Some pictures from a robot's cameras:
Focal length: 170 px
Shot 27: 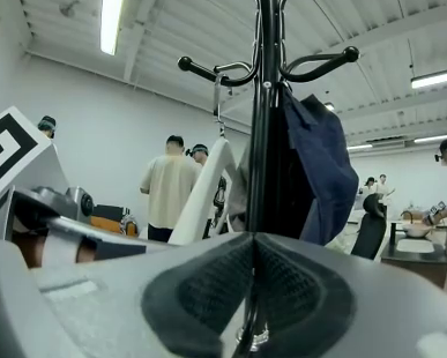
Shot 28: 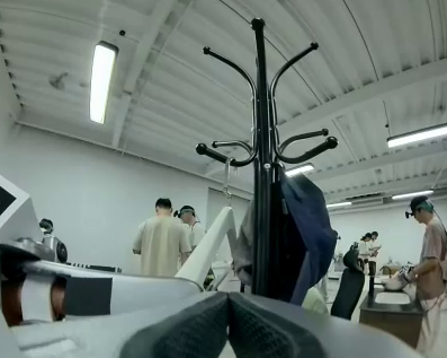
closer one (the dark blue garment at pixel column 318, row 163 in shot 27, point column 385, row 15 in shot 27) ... the dark blue garment at pixel column 318, row 163 in shot 27
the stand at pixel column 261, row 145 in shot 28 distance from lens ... 0.3 m
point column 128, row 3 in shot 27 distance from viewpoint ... 1.3 m
